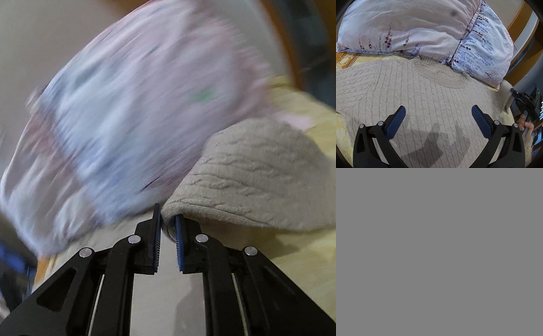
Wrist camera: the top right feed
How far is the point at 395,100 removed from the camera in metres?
0.139

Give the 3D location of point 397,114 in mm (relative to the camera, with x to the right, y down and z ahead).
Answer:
(-51, 38, 84)

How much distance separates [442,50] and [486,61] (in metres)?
0.194

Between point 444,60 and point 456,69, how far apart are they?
0.056 m

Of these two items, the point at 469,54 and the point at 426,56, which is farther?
the point at 469,54

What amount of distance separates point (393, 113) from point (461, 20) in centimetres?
31.7

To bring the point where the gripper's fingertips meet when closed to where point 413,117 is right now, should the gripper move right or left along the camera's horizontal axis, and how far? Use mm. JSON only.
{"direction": "left", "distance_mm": 49}

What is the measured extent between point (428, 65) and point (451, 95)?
119 mm

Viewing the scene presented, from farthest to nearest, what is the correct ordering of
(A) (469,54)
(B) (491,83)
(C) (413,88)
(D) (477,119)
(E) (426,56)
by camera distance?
(B) (491,83), (A) (469,54), (E) (426,56), (C) (413,88), (D) (477,119)

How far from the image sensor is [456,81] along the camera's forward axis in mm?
264

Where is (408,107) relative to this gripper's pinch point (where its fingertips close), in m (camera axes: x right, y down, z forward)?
(-0.061, 0.012, 0.014)

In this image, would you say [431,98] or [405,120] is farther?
[431,98]

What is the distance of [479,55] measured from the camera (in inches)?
10.58

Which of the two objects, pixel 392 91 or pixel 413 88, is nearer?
pixel 392 91

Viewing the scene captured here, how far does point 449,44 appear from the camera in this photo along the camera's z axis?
0.776 feet

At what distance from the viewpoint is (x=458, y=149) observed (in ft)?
0.419

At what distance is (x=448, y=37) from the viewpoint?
226 mm

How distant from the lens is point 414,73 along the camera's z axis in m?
0.203

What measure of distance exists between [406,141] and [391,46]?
0.771 feet

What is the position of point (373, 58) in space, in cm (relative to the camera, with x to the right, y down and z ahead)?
(-20.1, -8.0, 17.2)

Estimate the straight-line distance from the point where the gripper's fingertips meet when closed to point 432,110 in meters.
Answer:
0.044

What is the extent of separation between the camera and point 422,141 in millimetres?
114

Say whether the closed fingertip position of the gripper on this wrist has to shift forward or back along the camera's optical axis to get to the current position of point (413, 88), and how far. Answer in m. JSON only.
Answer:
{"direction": "forward", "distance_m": 0.046}

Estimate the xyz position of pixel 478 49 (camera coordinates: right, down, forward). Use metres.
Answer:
(0.148, -0.134, 0.254)

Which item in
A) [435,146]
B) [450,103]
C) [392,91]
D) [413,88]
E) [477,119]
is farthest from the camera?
[450,103]

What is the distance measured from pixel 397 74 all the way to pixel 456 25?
9.24 inches

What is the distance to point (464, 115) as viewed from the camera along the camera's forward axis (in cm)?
19.4
